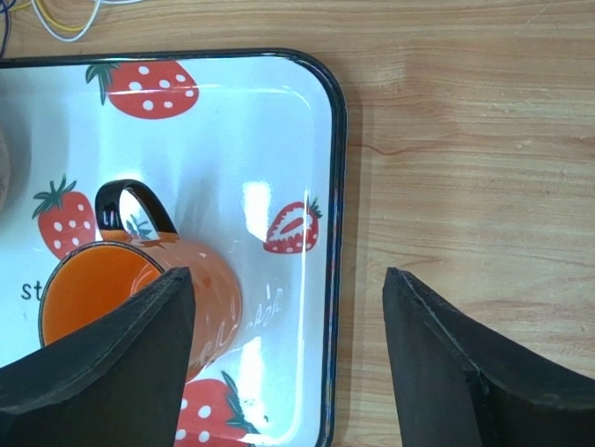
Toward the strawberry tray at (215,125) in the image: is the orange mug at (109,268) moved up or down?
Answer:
up
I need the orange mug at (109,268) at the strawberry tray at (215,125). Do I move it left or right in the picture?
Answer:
right
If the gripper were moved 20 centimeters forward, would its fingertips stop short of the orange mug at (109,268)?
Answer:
no
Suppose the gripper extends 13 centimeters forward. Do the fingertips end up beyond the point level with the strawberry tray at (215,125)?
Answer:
no
